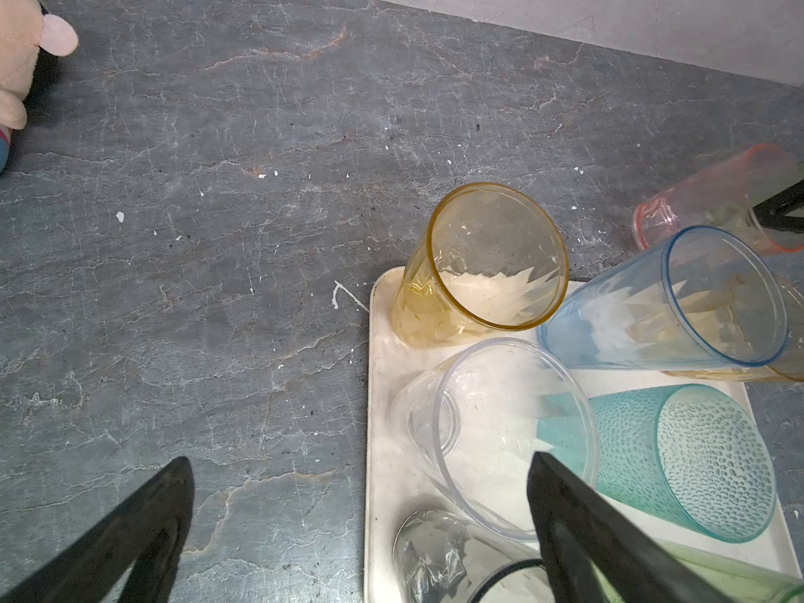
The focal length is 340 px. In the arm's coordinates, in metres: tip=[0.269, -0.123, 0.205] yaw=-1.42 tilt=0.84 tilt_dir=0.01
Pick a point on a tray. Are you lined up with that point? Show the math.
Tray: at (401, 493)
Going straight down, the gripper lands at: (320, 445)
Error right in the picture ≈ 0.065 m
Error up in the picture ≈ -0.033 m
Picture right, in the arm's axes = (cos(yaw), sin(yaw)) = (cos(-1.42), sin(-1.42)) = (0.150, -0.989)
Picture up, in the arm's axes = (-sin(yaw), cos(yaw)) = (0.989, 0.150)
Move = error right × picture right + error up × picture up = 0.065 × (0.150, -0.989) + (-0.033) × (0.989, 0.150) = (-0.023, -0.069) m
New position = tip + move = (0.269, -0.123) + (-0.023, -0.069) = (0.246, -0.192) m
Distance to move = √((-0.023)² + (-0.069)²) = 0.073 m
Lined up (within 0.02 m)? 0.073 ≥ 0.02, so no
